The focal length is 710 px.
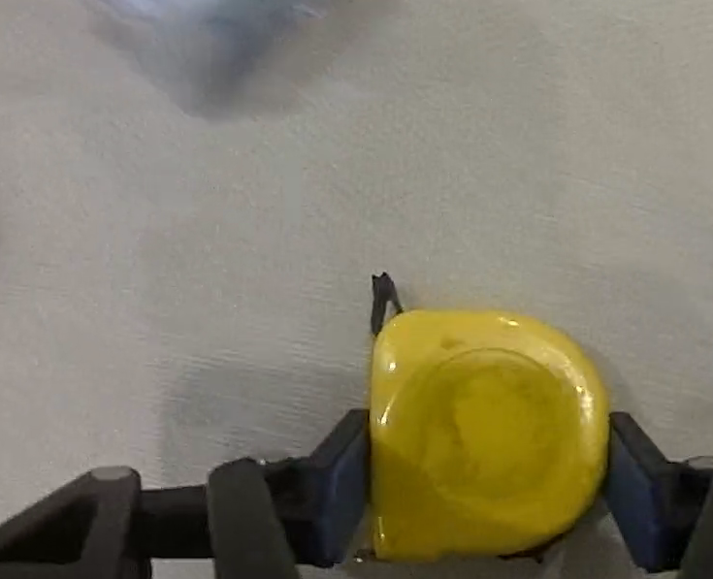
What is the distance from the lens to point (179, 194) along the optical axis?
170mm

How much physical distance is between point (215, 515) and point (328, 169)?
10.2 centimetres

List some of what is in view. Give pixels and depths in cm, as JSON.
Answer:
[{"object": "yellow tape measure", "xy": [489, 437], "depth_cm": 12.0}]

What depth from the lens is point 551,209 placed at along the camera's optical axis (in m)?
0.16

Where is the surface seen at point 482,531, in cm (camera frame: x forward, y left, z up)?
(11.7, -2.0, -4.1)

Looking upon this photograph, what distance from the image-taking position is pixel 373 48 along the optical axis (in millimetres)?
176

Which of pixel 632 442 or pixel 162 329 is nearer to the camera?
pixel 632 442

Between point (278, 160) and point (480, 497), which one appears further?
point (278, 160)

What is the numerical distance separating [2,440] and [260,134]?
3.95 inches

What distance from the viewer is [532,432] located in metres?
0.12

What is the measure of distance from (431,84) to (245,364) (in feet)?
0.26

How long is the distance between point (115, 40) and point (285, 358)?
99mm

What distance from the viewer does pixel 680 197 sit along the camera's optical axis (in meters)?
0.16

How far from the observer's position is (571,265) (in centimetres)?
16.1

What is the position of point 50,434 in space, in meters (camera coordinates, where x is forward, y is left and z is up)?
(0.163, 0.075, -0.035)

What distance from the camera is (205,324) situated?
0.16 m

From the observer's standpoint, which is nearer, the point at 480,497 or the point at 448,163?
the point at 480,497

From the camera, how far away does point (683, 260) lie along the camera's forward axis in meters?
0.16
